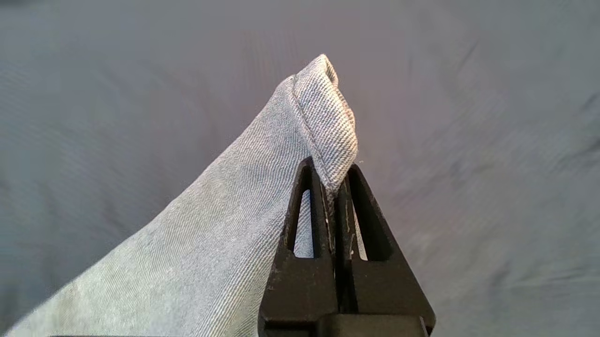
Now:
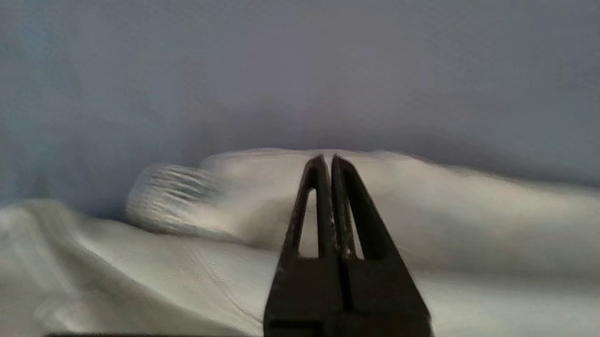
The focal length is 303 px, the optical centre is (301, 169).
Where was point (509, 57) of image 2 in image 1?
[408, 167]
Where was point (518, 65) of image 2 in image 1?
[415, 173]
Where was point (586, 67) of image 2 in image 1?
[462, 172]
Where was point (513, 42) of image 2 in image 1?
[409, 157]
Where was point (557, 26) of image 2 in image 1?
[437, 145]
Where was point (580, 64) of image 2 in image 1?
[457, 170]
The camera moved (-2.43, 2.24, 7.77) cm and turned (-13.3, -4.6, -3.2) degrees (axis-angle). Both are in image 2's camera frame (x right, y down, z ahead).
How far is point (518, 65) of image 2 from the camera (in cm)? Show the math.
In image 1: (415, 173)
Lens distortion: small
Corrected for the turn = (415, 173) rotated by (13.3, 4.6, 3.2) degrees = (448, 108)
Shift in x = 448 − 518 = -70 px
Pixels from centre = 448 − 301 = 147 px
Depth = (focal length × move right − pixels from centre × move ahead) / shift = (303 × (-2.43) − 147 × 7.77) / (-70) = (-736.29 − 1142.19) / (-70) = -1878.48 / (-70) = 26.8 cm
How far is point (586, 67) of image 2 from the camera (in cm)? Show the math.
In image 1: (462, 172)
Lens distortion: small
Corrected for the turn = (462, 172) rotated by (13.3, 4.6, 3.2) degrees = (500, 109)
Shift in x = 500 − 586 = -86 px
Pixels from centre = 500 − 301 = 199 px
Depth = (focal length × move right − pixels from centre × move ahead) / shift = (303 × (-2.43) − 199 × 7.77) / (-86) = (-736.29 − 1546.23) / (-86) = -2282.52 / (-86) = 26.5 cm
